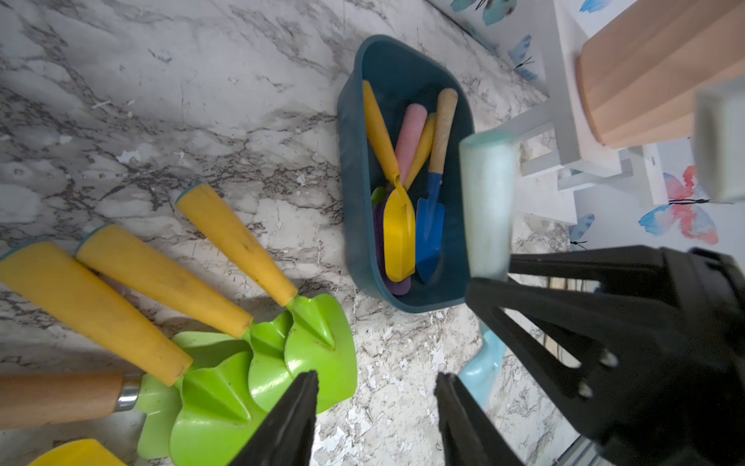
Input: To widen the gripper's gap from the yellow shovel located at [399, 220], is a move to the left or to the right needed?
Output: Left
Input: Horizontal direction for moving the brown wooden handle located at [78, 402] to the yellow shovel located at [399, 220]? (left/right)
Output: Right
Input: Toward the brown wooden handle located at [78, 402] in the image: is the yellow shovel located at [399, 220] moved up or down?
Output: Down
